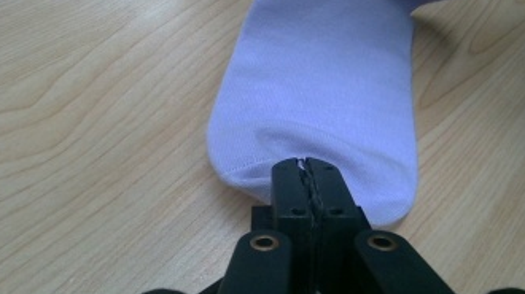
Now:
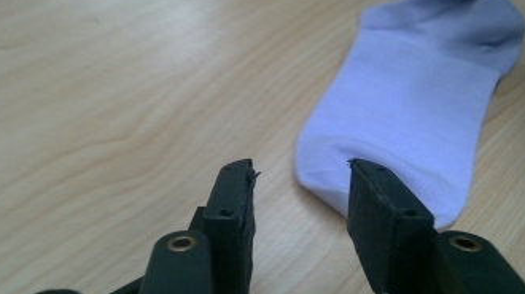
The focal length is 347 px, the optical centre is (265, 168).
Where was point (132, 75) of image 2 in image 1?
[43, 32]
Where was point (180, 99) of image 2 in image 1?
[100, 60]
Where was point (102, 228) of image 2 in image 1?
out of view
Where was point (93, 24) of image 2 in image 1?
out of view
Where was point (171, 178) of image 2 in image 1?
[81, 155]
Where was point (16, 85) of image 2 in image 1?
out of view
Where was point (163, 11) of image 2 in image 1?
out of view
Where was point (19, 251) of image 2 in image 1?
out of view
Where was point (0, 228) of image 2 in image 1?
out of view
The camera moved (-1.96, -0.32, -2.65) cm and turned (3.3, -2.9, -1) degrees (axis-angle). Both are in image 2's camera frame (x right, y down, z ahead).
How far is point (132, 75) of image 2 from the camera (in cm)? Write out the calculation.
Same point in image 1: (43, 32)
Lens distortion: small
With the camera's turn undone = (43, 32) rotated by (-3.3, 2.9, 1) degrees = (73, 55)
Parallax in x = 73 - 132 = -59 px
Pixels from centre = 73 - 265 = -192 px
Depth = (focal length * move right - pixels from centre * move ahead) / parallax = (347 * (-1.96) - (-192) * (-2.65)) / (-59) = (-680.12 - 508.8) / (-59) = -1188.92 / (-59) = 20.2 cm
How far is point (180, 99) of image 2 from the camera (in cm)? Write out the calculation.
Same point in image 1: (100, 60)
Lens distortion: small
With the camera's turn undone = (100, 60) rotated by (-3.3, 2.9, 1) degrees = (125, 81)
Parallax in x = 125 - 180 = -55 px
Pixels from centre = 125 - 265 = -140 px
Depth = (focal length * move right - pixels from centre * move ahead) / parallax = (347 * (-1.96) - (-140) * (-2.65)) / (-55) = (-680.12 - 371) / (-55) = -1051.12 / (-55) = 19.1 cm
